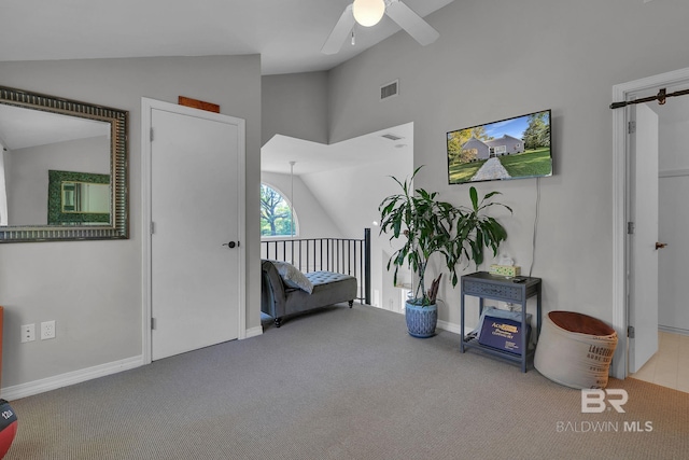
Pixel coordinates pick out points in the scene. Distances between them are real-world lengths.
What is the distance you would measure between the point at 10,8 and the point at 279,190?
5.99 m

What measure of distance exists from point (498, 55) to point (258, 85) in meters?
2.26

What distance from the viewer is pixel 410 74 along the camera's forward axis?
369 cm

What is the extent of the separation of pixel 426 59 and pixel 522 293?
8.18 ft

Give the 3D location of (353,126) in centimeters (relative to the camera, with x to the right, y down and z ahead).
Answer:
(12, -133, 439)

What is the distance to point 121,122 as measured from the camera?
2.60 metres

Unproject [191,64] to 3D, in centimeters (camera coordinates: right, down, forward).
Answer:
(-134, -145, 298)

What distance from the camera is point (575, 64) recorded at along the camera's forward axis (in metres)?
2.58

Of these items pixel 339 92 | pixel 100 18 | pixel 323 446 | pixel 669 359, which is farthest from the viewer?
pixel 339 92

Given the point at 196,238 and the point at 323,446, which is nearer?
the point at 323,446

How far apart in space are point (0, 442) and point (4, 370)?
3.20 ft

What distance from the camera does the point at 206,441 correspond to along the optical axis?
1793 millimetres

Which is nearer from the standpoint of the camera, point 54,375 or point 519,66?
point 54,375

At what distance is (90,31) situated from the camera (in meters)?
2.17

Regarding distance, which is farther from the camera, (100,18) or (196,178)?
(196,178)

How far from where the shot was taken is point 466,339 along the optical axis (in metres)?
3.01

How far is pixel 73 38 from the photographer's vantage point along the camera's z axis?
217 centimetres

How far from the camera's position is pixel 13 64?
7.11ft

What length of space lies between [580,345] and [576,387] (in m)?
0.30

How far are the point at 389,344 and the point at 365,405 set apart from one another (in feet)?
3.59

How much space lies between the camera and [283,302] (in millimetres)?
3713

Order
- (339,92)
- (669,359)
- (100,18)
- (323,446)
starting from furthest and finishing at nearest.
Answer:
(339,92) > (669,359) > (100,18) > (323,446)

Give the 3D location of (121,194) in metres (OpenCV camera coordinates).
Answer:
(-1.71, -0.27, 2.62)
